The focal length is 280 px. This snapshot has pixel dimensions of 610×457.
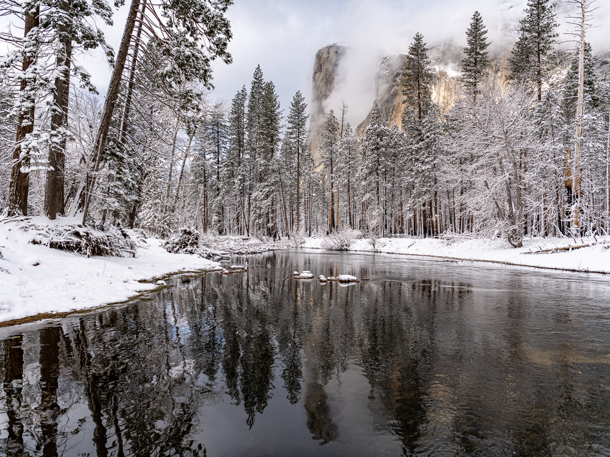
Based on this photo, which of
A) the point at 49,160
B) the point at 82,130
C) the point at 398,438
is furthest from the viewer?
the point at 82,130

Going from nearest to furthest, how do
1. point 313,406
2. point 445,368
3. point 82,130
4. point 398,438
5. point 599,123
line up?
point 398,438, point 313,406, point 445,368, point 82,130, point 599,123

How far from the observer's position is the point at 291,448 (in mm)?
2482

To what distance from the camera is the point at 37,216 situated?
947 cm

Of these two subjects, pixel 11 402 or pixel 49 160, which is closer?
pixel 11 402

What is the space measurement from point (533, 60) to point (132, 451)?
35522mm

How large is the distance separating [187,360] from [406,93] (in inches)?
1523

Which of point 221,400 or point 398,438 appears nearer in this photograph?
point 398,438

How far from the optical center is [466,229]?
36.0m

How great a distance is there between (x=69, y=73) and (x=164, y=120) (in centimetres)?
1008

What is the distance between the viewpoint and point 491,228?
68.3ft

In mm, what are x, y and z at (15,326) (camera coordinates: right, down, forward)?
(-5536, 1884, 5146)

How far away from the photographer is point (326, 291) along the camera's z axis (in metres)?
9.55

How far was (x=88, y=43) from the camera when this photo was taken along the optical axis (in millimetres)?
9403

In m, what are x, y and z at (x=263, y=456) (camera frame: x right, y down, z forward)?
(-0.35, 1.92, 2.37)

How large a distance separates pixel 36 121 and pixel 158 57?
529cm

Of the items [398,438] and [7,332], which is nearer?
[398,438]

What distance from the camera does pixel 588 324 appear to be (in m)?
6.08

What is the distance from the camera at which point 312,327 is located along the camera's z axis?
229 inches

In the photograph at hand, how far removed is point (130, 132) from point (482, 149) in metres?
24.1

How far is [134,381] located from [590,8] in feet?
91.7

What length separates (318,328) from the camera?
19.0ft

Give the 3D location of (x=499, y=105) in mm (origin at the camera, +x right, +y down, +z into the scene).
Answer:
(12827, -8150, 19543)
